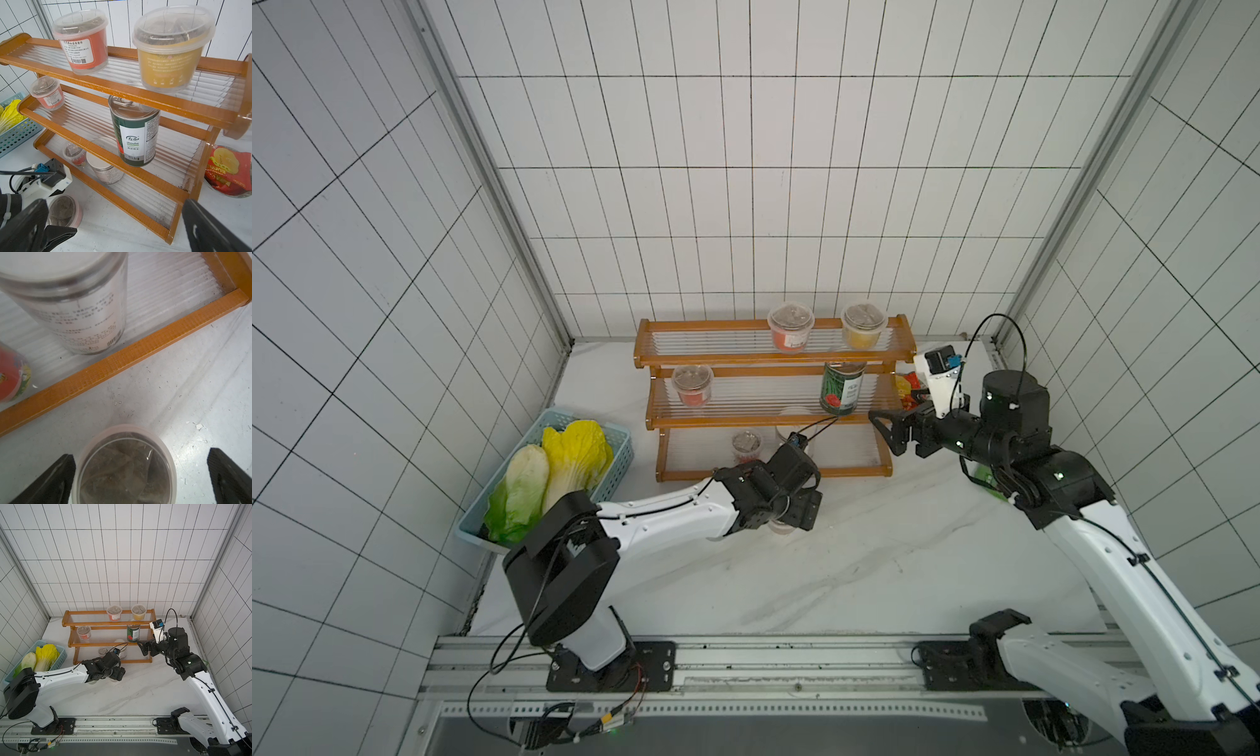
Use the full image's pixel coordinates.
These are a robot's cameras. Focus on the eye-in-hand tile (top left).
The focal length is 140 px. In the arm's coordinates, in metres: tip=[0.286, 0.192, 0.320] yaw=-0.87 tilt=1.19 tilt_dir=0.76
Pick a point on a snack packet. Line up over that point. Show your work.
Snack packet: at (228, 170)
Where the gripper would land: (134, 245)
Gap right in the image: about 0.230 m
Gap up in the image: about 0.122 m
Image right, in the arm's axes = (cos(yaw), sin(yaw)) = (cos(-0.87), sin(-0.87)) = (0.645, -0.764)
Image up, in the arm's axes = (-sin(yaw), cos(yaw)) = (0.764, 0.645)
Move = gap right * image right + gap up * image up = 0.230 * (0.645, -0.764) + 0.122 * (0.764, 0.645) = (0.242, -0.097) m
New position = tip + move = (0.286, 0.192) + (0.242, -0.097) = (0.528, 0.095) m
Length of the move = sqrt(0.242^2 + (-0.097)^2) = 0.261 m
Lined up before the move (within 0.02 m)? 0.261 >= 0.02, so no
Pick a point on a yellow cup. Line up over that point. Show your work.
Yellow cup: at (169, 50)
Where the gripper would land: (134, 245)
Gap right in the image: about 0.055 m
Gap up in the image: about 0.109 m
Image right, in the arm's axes = (cos(yaw), sin(yaw)) = (cos(-0.87), sin(-0.87)) = (0.645, -0.764)
Image up, in the arm's axes = (-sin(yaw), cos(yaw)) = (0.764, 0.645)
Move = gap right * image right + gap up * image up = 0.055 * (0.645, -0.764) + 0.109 * (0.764, 0.645) = (0.119, 0.028) m
New position = tip + move = (0.286, 0.192) + (0.119, 0.028) = (0.405, 0.220) m
Length of the move = sqrt(0.119^2 + 0.028^2) = 0.122 m
Lined up before the move (within 0.02 m)? 0.122 >= 0.02, so no
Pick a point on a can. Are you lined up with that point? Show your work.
Can: at (134, 135)
Where the gripper would land: (134, 245)
Gap right in the image: about 0.018 m
Gap up in the image: about 0.099 m
Image right, in the arm's axes = (cos(yaw), sin(yaw)) = (cos(-0.87), sin(-0.87)) = (0.645, -0.764)
Image up, in the arm's axes = (-sin(yaw), cos(yaw)) = (0.764, 0.645)
Move = gap right * image right + gap up * image up = 0.018 * (0.645, -0.764) + 0.099 * (0.764, 0.645) = (0.087, 0.050) m
New position = tip + move = (0.286, 0.192) + (0.087, 0.050) = (0.373, 0.242) m
Length of the move = sqrt(0.087^2 + 0.050^2) = 0.100 m
Lined up (within 0.02 m)? 0.100 >= 0.02, so no
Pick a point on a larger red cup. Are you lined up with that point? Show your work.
Larger red cup: at (85, 41)
Where the gripper would land: (134, 245)
Gap right in the image: about -0.036 m
Gap up in the image: about 0.179 m
Image right, in the arm's axes = (cos(yaw), sin(yaw)) = (cos(-0.87), sin(-0.87)) = (0.645, -0.764)
Image up, in the arm's axes = (-sin(yaw), cos(yaw)) = (0.764, 0.645)
Move = gap right * image right + gap up * image up = -0.036 * (0.645, -0.764) + 0.179 * (0.764, 0.645) = (0.114, 0.143) m
New position = tip + move = (0.286, 0.192) + (0.114, 0.143) = (0.400, 0.335) m
Length of the move = sqrt(0.114^2 + 0.143^2) = 0.183 m
Lined up (within 0.02 m)? 0.183 >= 0.02, so no
